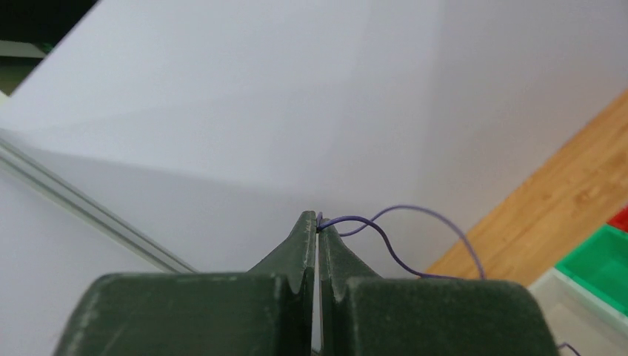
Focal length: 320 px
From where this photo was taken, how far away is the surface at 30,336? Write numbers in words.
Sixty-eight centimetres
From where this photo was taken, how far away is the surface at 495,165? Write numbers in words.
Eighty-two centimetres
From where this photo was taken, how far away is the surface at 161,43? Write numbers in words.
Fifty-seven centimetres
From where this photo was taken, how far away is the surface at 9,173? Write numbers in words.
Fifty-six centimetres
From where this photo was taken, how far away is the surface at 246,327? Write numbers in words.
Three centimetres
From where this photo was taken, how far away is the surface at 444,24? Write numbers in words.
Sixty-seven centimetres
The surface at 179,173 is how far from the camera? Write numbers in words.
Sixty-five centimetres
